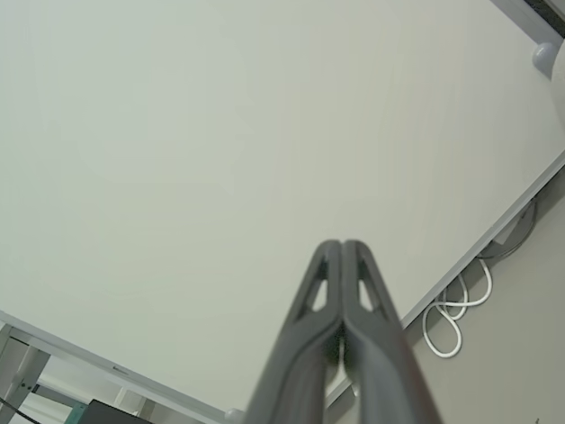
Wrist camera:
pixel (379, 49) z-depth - 66.1 cm
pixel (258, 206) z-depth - 78.8 cm
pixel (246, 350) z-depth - 93.7 cm
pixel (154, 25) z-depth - 67.4 cm
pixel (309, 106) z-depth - 70.7 cm
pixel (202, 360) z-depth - 95.6 cm
